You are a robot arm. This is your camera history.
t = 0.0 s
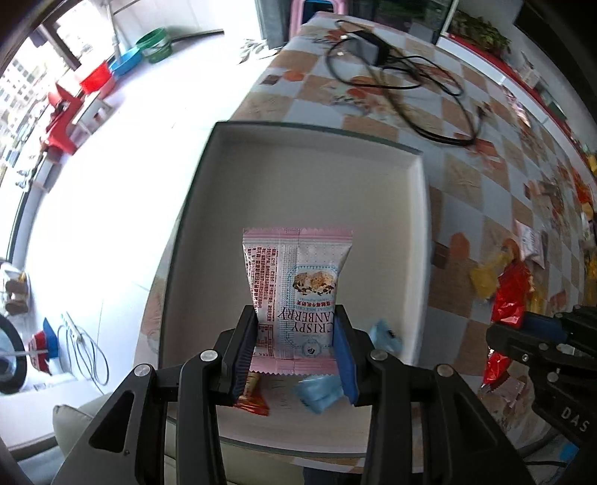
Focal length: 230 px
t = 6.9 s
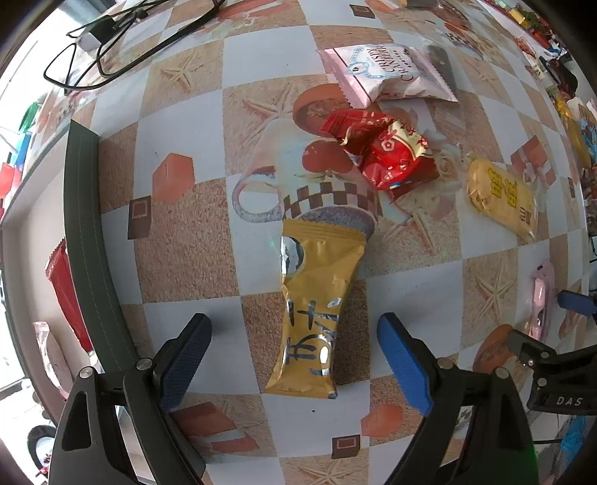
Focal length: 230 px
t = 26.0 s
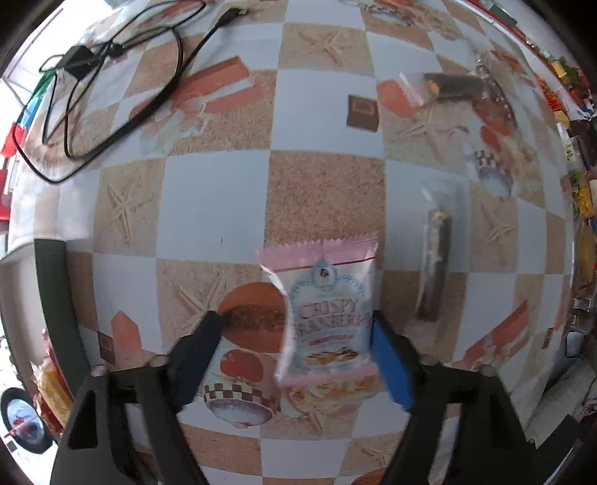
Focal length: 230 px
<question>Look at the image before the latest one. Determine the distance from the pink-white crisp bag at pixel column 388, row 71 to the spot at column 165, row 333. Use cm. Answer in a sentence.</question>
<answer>The direct distance between the pink-white crisp bag at pixel column 388, row 71 and the spot at column 165, row 333 works out to 20.5 cm.</answer>
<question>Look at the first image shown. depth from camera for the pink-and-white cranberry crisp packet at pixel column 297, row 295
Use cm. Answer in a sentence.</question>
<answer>The photo places the pink-and-white cranberry crisp packet at pixel column 297, row 295 at a depth of 10.6 cm.</answer>
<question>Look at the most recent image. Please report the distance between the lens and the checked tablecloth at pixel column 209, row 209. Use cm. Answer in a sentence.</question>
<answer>Measured from the camera, the checked tablecloth at pixel column 209, row 209 is 11.7 cm away.</answer>
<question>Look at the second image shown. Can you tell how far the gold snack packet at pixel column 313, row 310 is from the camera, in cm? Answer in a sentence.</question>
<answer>The distance between the camera and the gold snack packet at pixel column 313, row 310 comes out to 9.8 cm.</answer>
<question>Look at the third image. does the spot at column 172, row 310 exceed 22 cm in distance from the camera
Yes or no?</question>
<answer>No.</answer>
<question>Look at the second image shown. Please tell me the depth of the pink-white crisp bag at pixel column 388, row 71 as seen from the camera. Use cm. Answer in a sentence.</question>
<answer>From the look of it, the pink-white crisp bag at pixel column 388, row 71 is 9.1 cm from the camera.</answer>
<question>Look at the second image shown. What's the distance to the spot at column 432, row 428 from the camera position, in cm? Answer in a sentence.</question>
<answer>The estimated depth of the spot at column 432, row 428 from the camera is 3.9 cm.</answer>
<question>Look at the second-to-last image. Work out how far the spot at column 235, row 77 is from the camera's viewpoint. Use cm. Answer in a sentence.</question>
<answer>The range from the camera to the spot at column 235, row 77 is 11.6 cm.</answer>
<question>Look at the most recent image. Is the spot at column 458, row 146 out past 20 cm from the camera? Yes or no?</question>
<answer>No.</answer>
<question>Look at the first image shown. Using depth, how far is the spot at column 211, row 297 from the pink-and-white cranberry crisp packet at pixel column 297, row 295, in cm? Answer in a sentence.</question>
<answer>The spot at column 211, row 297 and the pink-and-white cranberry crisp packet at pixel column 297, row 295 are 12.5 cm apart.</answer>
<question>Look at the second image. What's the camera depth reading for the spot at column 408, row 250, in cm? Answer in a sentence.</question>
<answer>The spot at column 408, row 250 is at a depth of 11.5 cm.</answer>
